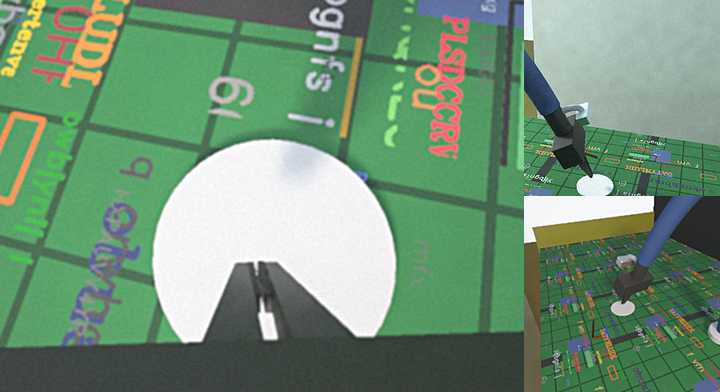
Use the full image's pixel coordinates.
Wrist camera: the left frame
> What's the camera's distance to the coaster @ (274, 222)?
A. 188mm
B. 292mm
A
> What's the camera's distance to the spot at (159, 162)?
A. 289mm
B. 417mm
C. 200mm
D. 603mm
C
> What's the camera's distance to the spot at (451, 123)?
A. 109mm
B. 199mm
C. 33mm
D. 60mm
B
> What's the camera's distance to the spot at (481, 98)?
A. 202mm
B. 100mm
A
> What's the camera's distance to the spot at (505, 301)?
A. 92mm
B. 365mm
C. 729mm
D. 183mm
D
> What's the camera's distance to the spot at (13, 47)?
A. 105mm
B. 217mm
B
